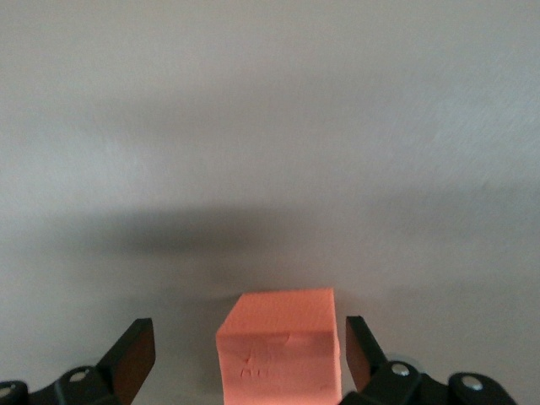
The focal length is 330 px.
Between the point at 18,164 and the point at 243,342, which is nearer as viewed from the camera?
the point at 243,342

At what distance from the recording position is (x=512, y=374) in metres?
0.18

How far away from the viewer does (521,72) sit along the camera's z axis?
0.17m

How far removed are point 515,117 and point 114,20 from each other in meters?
0.24

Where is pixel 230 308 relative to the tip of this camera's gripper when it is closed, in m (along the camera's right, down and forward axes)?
(-0.015, 0.006, 0.040)

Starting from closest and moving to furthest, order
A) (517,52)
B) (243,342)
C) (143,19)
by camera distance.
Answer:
(243,342), (517,52), (143,19)

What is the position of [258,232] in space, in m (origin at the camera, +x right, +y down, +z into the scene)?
(-0.008, 0.017, 0.197)

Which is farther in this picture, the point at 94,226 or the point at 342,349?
the point at 94,226

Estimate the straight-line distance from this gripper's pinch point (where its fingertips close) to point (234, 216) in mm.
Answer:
64

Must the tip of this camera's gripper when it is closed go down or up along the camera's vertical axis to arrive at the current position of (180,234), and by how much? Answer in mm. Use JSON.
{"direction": "up", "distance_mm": 40}

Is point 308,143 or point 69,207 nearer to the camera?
point 308,143

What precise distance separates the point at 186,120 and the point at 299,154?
2.84 inches

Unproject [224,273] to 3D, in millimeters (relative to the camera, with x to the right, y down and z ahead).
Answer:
(-29, 43, 202)

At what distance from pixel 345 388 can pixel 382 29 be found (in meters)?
0.21

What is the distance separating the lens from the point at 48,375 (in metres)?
0.23

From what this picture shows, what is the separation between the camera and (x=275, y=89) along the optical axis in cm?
18.9

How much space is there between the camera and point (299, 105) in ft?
0.62

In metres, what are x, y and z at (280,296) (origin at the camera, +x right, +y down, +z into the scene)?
(0.005, 0.054, 0.191)

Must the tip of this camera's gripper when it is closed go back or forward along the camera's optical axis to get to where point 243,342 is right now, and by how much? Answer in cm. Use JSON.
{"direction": "back", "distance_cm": 1.9}

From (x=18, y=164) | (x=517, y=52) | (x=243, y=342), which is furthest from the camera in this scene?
(x=18, y=164)

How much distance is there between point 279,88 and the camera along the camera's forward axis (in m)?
0.19

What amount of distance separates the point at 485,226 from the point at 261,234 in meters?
0.13

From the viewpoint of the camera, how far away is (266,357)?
143mm

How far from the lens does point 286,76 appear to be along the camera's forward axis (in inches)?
7.39

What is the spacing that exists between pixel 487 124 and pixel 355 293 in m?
0.12

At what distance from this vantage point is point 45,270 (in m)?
0.22

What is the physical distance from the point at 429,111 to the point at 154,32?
16.9 centimetres
